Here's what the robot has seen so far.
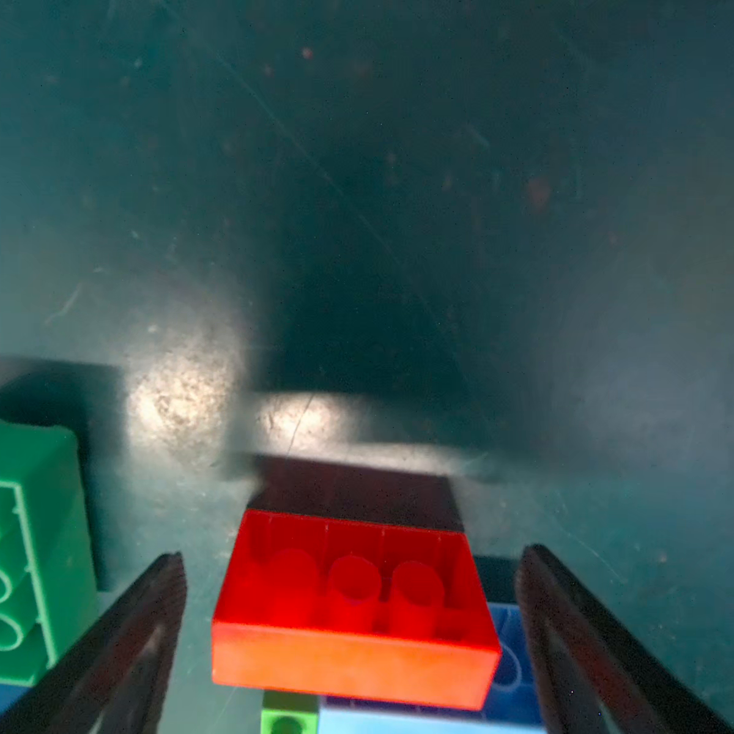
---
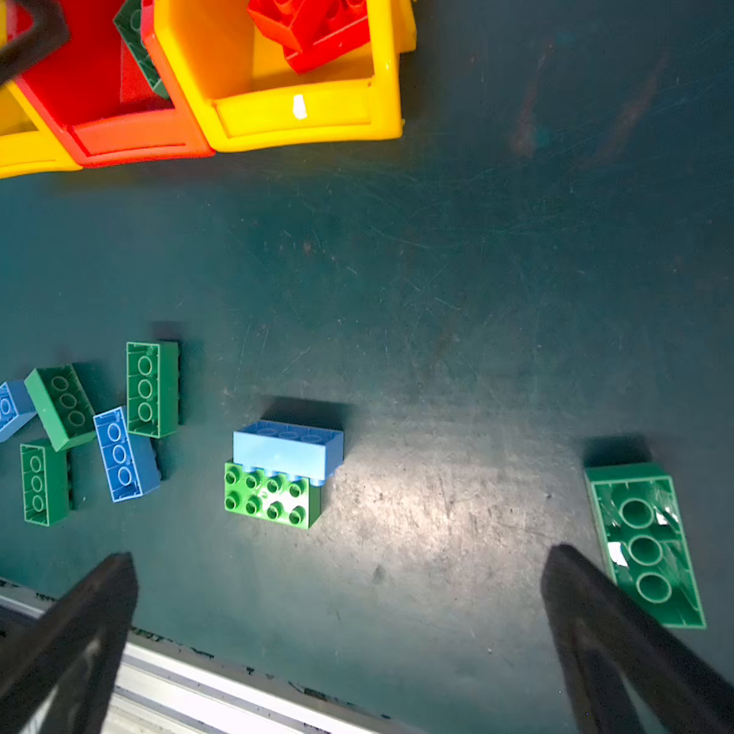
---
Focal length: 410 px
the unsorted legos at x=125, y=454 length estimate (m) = 0.066
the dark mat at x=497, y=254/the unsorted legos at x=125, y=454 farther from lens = unsorted legos
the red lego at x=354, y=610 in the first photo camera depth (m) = 0.093
